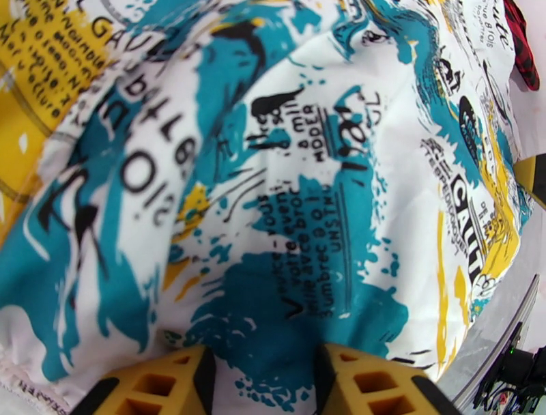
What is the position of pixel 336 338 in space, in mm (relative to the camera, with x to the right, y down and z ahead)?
(23, 41, 87)

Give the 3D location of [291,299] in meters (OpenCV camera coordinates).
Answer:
(0.007, 0.026, 0.084)

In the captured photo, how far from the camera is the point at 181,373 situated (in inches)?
2.66

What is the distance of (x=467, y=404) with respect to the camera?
247 mm

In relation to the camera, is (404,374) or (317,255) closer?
(404,374)

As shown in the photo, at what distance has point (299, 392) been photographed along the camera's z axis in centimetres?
8.0

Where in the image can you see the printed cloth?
(274, 205)

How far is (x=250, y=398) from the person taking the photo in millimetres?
82

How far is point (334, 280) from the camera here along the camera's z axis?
0.08m

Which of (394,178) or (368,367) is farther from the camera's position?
(394,178)

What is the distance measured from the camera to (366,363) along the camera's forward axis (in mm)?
71

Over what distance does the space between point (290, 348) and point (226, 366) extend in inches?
0.85

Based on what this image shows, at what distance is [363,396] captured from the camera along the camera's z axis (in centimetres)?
5.6

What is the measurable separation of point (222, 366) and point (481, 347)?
1.007 feet

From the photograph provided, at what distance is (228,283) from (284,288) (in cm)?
1.7

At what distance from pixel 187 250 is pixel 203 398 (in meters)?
0.05

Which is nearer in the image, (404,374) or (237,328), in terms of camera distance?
(404,374)

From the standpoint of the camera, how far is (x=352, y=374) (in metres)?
0.07
